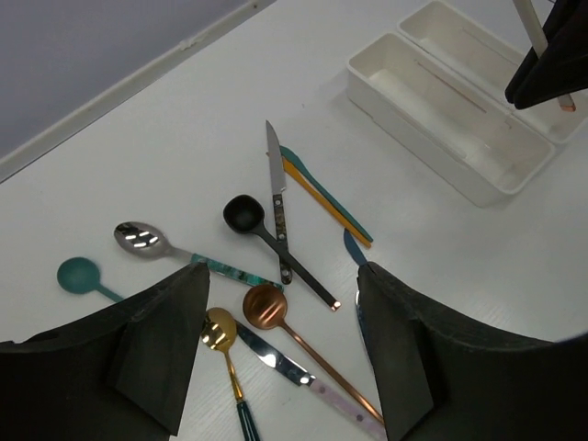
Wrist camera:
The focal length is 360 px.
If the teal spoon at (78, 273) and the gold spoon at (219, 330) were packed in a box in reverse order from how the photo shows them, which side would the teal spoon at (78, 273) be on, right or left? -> right
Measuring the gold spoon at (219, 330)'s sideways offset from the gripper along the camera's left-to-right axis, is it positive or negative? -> negative
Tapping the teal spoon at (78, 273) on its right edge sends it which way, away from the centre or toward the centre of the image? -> away from the centre
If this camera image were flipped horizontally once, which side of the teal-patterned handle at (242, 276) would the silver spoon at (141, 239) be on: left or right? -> right
